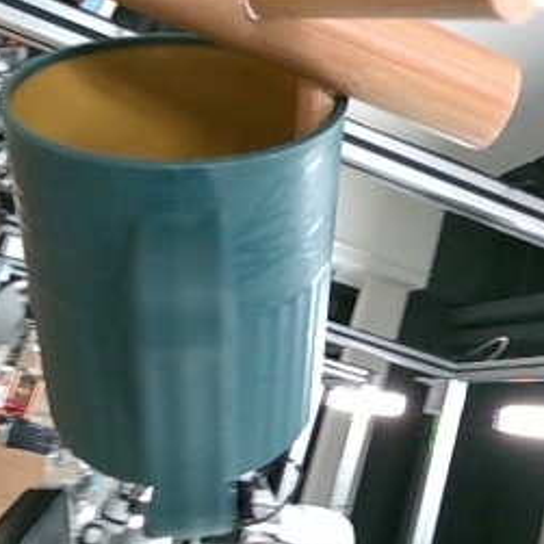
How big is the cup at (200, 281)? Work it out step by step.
Physical size ≈ 11.8 cm
Edge pixels: (160, 36), (236, 500)
Apparent size = √((236 − 160)² + (500 − 36)²) = 470 px
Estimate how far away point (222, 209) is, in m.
0.167
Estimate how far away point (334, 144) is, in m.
0.189
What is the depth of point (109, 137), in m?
0.204
